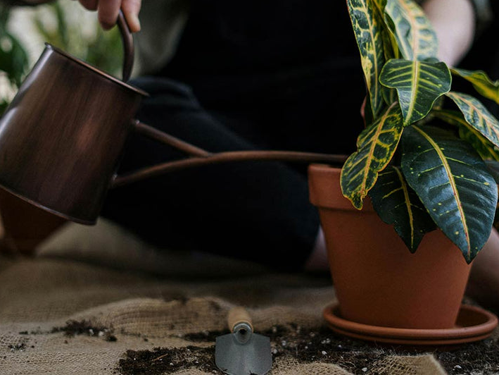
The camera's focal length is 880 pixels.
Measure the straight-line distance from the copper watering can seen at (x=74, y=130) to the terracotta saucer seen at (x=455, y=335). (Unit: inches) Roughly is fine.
15 inches
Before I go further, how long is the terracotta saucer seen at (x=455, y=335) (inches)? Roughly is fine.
6 inches
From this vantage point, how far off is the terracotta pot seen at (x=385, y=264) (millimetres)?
756 millimetres
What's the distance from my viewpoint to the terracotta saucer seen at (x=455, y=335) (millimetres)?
753 millimetres
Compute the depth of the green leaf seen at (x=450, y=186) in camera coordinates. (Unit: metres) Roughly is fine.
0.69 metres
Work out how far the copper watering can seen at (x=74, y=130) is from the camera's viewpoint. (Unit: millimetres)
765 millimetres
